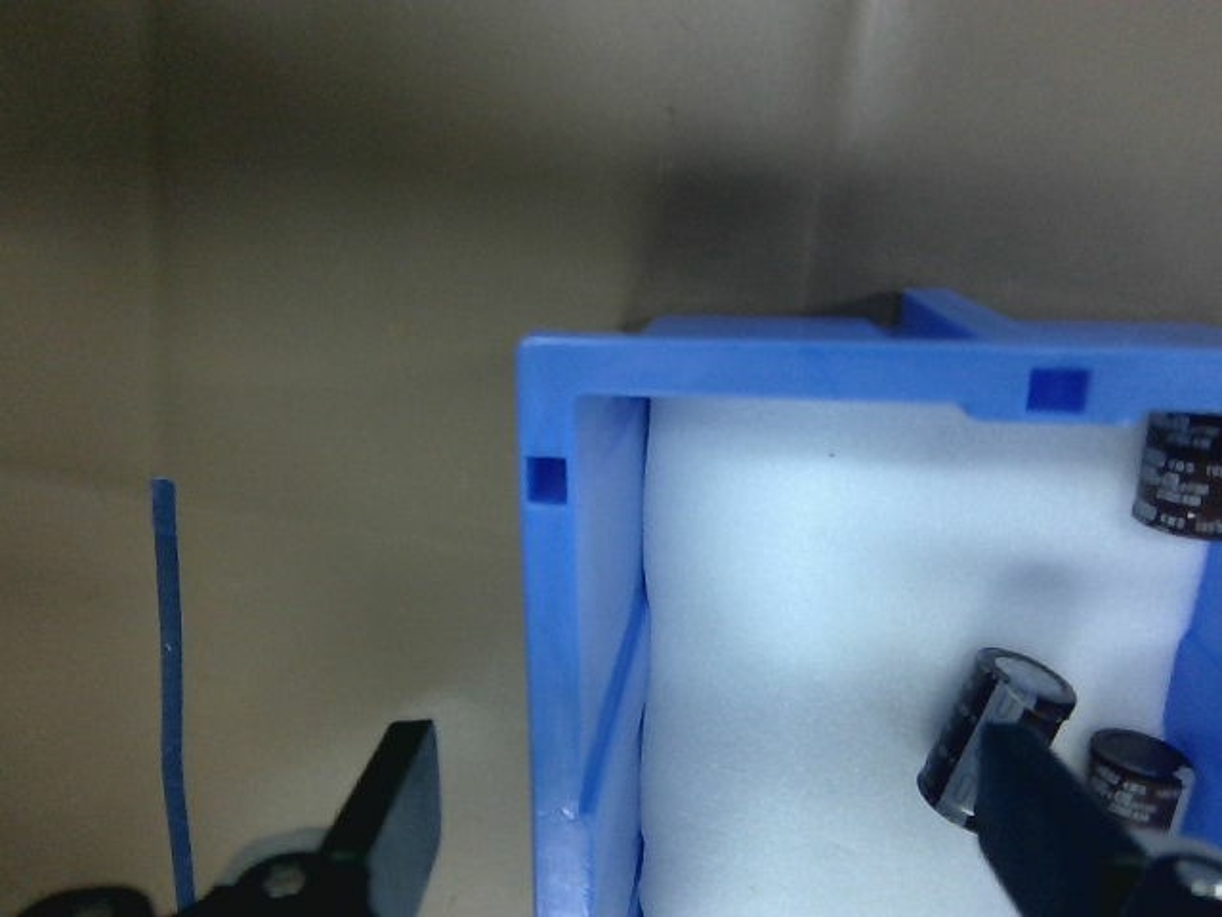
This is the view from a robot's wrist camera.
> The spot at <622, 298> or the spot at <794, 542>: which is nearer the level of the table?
spot at <622, 298>
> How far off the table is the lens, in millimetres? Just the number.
302
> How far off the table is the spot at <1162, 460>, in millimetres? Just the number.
39
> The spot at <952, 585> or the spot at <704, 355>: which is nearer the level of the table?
spot at <952, 585>
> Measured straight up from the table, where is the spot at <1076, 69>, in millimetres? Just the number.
0
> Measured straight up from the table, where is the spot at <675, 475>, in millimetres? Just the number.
26
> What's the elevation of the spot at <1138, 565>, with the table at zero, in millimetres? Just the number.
28
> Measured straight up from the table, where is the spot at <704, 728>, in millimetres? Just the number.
28
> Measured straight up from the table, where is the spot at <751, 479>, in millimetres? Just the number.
27
